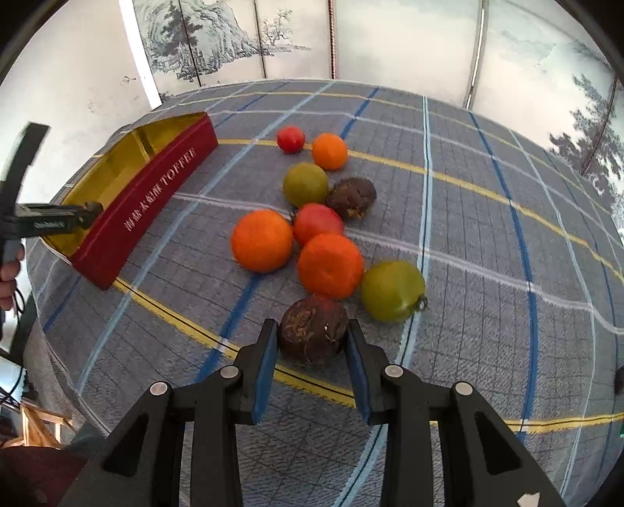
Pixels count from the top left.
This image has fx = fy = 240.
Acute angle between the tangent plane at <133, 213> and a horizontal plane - 90 degrees
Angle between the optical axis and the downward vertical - 36 degrees
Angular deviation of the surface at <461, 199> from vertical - 90 degrees
